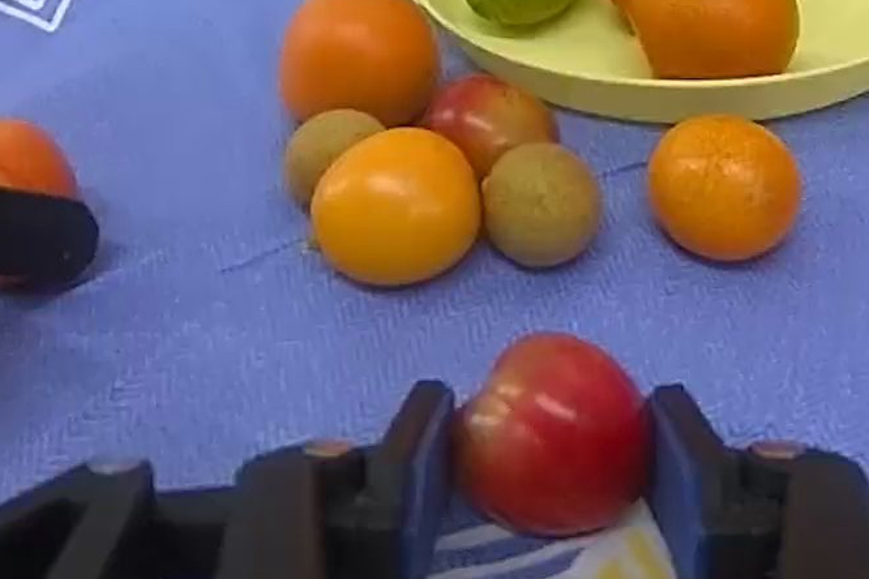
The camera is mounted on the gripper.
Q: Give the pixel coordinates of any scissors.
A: This photo doesn't show any scissors.
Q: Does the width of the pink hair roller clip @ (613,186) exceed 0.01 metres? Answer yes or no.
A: The camera can't see the pink hair roller clip from here.
Q: Any idea how wide the small orange @ (726,187) is?
A: ~0.033 metres
